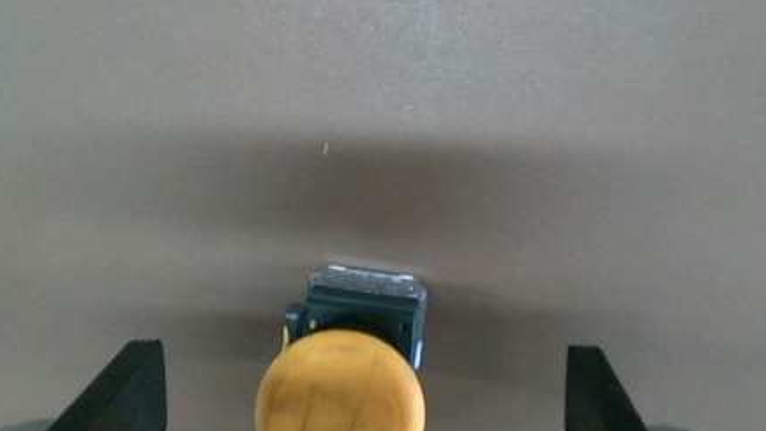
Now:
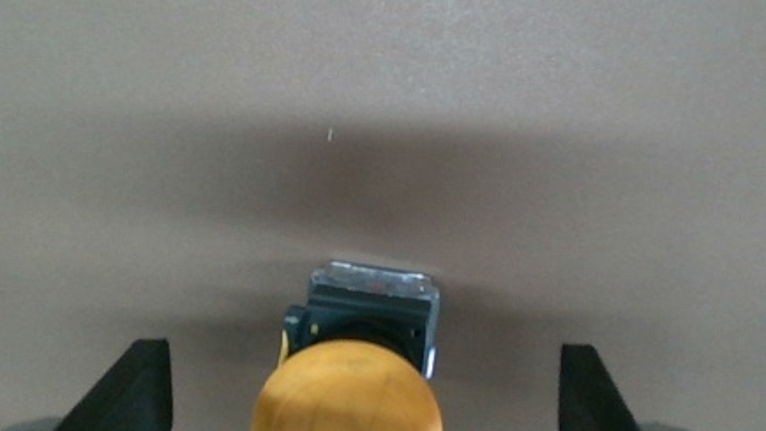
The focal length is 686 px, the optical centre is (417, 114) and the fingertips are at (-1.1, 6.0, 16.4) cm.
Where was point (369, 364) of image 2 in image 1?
[358, 350]
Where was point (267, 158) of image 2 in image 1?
[267, 171]
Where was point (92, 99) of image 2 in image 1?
[108, 120]
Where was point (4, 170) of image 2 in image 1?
[27, 185]
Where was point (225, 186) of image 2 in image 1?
[229, 197]
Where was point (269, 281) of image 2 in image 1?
[271, 283]
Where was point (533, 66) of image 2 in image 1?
[510, 83]
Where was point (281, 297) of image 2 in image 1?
[282, 297]
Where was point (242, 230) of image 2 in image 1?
[246, 238]
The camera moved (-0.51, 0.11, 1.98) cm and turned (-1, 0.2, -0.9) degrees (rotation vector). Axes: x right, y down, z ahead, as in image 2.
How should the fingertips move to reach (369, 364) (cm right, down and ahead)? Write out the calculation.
In image 1: (358, 350)
Lens distortion: small
Without the rotation = (358, 350) rotated by (1, -0.2, 0.9) degrees = (352, 336)
Disparity in y = 336 − 364 = -28 px
Pixels from centre = 336 − 114 = 222 px
Depth = (focal length × move down − pixels from centre × move ahead) ÷ disparity = (686 × 0.11 − 222 × 1.98) ÷ (-28) = (75.46 − 439.56) ÷ (-28) = -364.1 ÷ (-28) = 13.0 cm
Right of the camera = (x − centre x) × depth ÷ focal length = (369 − 417) × 13.0 ÷ 686 = -0.9 cm
Down from the camera = (y − centre y) × depth ÷ focal length = (364 − 114) × 13.0 ÷ 686 = 4.7 cm
From the fingertips = (right, down, depth) − fingertips = (-0.9, 4.7, 13.0) − (-1.1, 6.0, 16.4) = (0.2, -1.3, -3.4) cm
Between the fingers? maybe
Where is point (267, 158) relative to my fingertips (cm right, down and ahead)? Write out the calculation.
In image 1: (267, 171)
Lens distortion: small
Without the rotation = (267, 171) rotated by (1, -0.2, 0.9) degrees = (264, 157)
Disparity in x = 264 − 267 = -3 px, too small to triangulate
Depth ≈ 20.9 cm
Right of the camera = (x − centre x) × depth ÷ focal length = (267 − 417) × 20.9 ÷ 686 = -4.6 cm
Down from the camera = (y − centre y) × depth ÷ focal length = (158 − 114) × 20.9 ÷ 686 = 1.3 cm
From the fingertips = (right, down, depth) − fingertips = (-4.6, 1.3, 20.9) − (-1.1, 6.0, 16.4) = (-3.5, -4.7, 4.5) cm
Between the fingers? no
